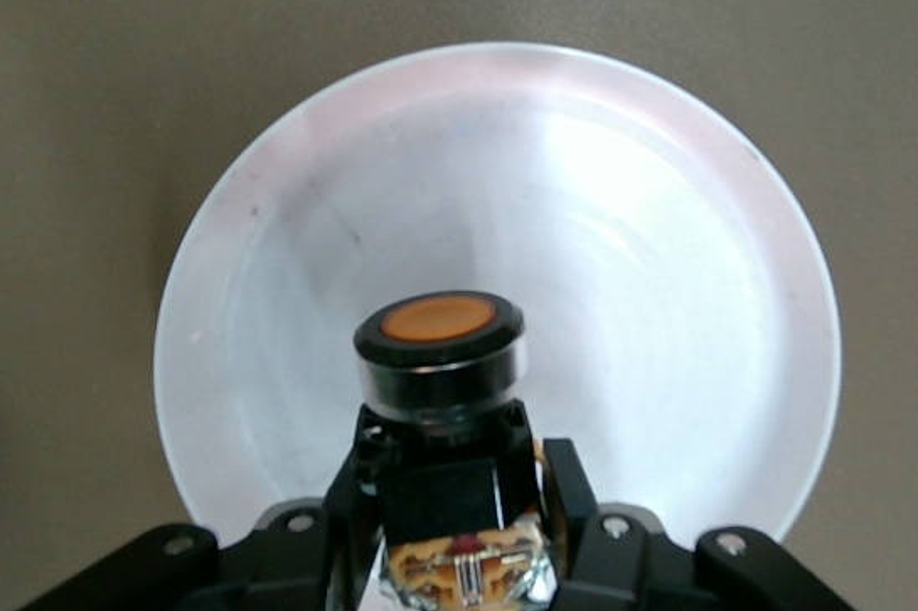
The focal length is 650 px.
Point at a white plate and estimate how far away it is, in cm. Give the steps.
Location: (556, 180)
Endpoints: (166, 292), (833, 295)
Span in the image = √((833 - 166)² + (295 - 292)²) = 667 px
Physical span ≈ 17.6 cm
Distance from the camera = focal length · physical span / span in the image = 650 · 17.6 / 667 = 17.2 cm
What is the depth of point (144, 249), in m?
0.177
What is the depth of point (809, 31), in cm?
17.7
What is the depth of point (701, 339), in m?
0.185
